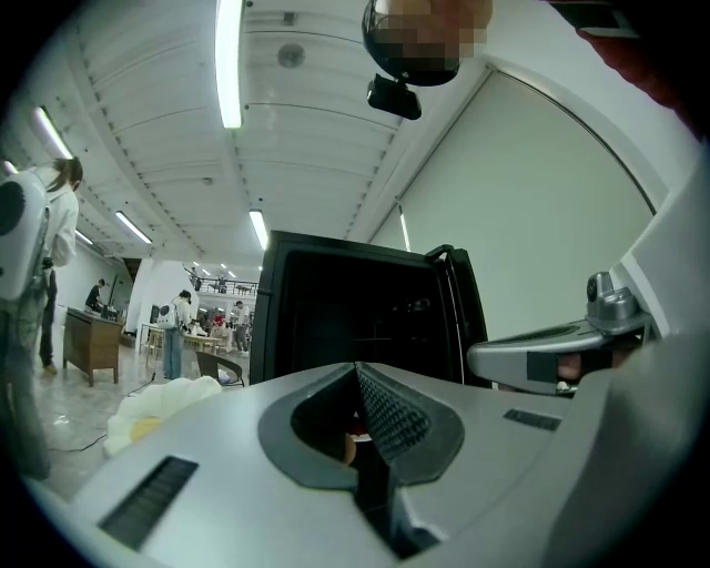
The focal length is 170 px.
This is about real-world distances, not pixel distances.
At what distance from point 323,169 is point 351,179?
1.479 feet

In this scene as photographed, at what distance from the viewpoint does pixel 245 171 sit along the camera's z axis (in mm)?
1950

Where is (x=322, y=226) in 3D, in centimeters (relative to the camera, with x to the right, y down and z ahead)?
(-69.7, -118.3, 345.7)

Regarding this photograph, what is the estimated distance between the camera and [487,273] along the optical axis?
3.407ft

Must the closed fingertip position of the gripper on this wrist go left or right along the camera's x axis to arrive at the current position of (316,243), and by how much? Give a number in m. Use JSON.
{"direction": "left", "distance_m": 0.076}

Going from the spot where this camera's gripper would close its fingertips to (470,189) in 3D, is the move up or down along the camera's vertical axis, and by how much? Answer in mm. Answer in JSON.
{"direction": "up", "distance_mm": 846}

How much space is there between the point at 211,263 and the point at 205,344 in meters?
2.333

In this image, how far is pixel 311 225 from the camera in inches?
133.94

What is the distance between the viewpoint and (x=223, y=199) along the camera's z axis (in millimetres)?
2337

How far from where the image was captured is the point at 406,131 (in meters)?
1.495

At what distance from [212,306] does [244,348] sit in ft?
5.038

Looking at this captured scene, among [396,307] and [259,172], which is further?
[259,172]

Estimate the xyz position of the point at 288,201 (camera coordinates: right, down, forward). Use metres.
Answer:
(-1.161, -1.424, 2.673)

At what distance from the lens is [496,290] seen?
96.3cm

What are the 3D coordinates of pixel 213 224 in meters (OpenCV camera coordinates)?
(-3.085, -1.249, 2.901)

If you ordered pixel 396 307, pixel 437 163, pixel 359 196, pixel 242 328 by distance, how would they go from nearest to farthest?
pixel 396 307, pixel 437 163, pixel 359 196, pixel 242 328

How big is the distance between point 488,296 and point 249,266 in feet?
15.960

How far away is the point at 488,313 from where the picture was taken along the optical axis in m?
1.006

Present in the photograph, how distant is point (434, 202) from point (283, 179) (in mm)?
2171

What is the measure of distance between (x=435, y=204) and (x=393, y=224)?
0.903 m

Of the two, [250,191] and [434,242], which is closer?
[434,242]

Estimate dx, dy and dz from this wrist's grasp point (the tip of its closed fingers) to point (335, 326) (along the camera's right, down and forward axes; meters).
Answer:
(-0.073, 0.100, 0.442)

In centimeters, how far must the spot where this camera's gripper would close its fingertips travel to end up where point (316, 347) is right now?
45.5

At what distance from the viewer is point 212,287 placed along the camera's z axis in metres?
3.909

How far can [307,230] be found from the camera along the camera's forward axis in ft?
11.639

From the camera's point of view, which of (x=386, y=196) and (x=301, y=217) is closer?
(x=386, y=196)

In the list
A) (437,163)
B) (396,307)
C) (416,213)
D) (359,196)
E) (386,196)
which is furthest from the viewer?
(359,196)
